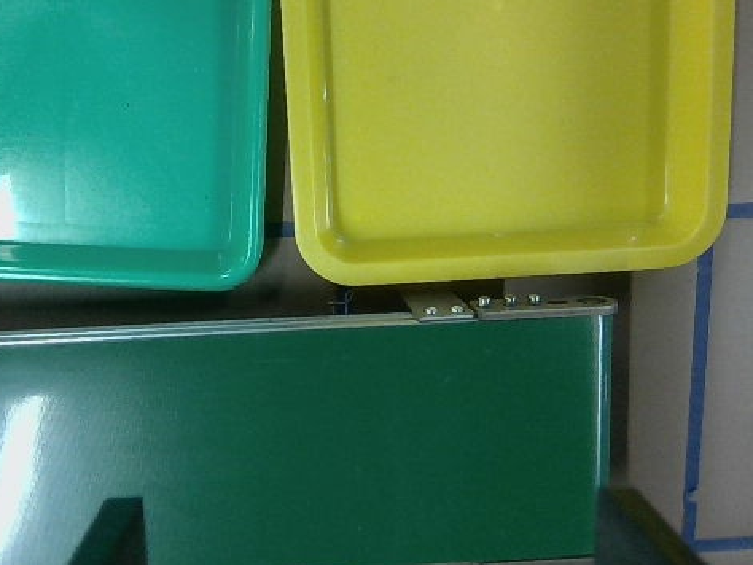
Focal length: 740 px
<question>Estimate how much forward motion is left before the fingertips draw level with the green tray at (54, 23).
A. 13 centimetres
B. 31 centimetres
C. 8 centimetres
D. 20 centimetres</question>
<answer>B</answer>
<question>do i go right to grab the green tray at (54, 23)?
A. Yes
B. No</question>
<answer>B</answer>
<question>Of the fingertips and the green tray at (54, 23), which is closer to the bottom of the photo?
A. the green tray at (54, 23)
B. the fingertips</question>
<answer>B</answer>
